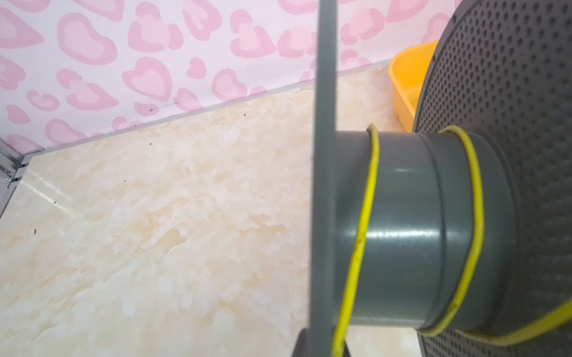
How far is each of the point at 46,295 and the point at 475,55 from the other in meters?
0.48

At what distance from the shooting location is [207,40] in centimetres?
47.7

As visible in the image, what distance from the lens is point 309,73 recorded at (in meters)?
0.53

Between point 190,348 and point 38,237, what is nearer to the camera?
point 190,348

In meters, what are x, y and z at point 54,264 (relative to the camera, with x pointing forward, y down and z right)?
(0.408, 0.099, -0.285)

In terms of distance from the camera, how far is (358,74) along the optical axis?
49.3 cm

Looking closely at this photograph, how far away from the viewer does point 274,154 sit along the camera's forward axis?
431mm

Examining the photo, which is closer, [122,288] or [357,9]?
[122,288]

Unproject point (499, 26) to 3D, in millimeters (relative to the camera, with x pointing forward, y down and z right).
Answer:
(95, -49, 74)

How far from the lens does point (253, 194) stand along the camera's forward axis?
39.8 cm

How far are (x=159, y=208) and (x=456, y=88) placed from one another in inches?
15.40

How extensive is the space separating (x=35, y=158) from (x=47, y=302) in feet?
0.91

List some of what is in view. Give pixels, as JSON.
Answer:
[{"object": "yellow cable", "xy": [368, 205]}]

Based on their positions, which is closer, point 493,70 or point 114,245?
point 493,70

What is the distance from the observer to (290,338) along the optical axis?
0.945 feet

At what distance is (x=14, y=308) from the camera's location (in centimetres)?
38.4

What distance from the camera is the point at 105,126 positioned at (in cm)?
56.8

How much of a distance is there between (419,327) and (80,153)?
1.893 ft
